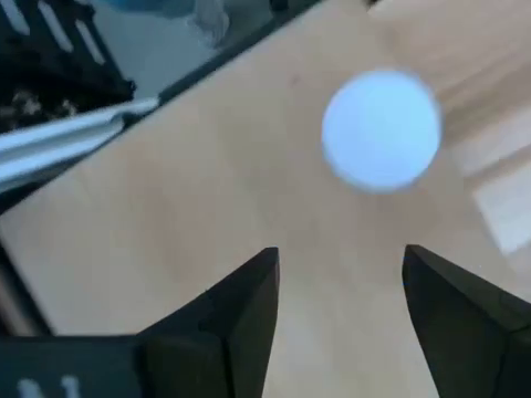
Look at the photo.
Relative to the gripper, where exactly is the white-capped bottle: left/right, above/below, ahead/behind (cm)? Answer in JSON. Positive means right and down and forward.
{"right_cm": 1, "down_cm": -4, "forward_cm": -2}
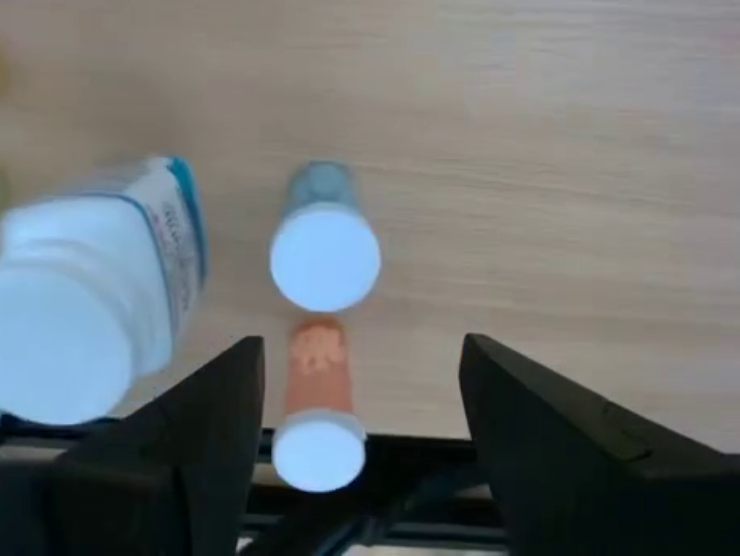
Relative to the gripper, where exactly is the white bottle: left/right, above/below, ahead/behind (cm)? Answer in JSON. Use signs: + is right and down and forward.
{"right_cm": -6, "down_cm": -1, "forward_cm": 0}
